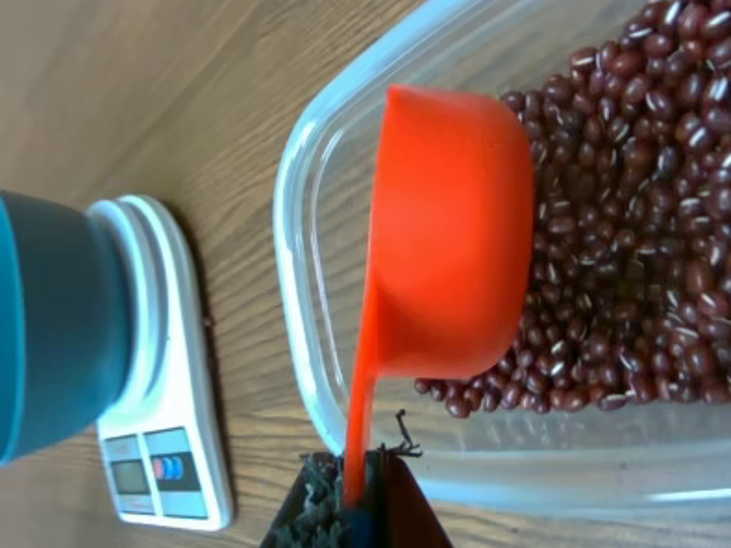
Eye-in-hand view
Of the surface at (722, 369) and the surface at (619, 215), the camera is closer to the surface at (722, 369).
As far as I can tell, the surface at (622, 200) is 6.2 in from the camera.
The z-distance from the camera to the surface at (574, 371) is 6.6 in.
The surface at (382, 87) appears at a camera distance of 6.4 in.
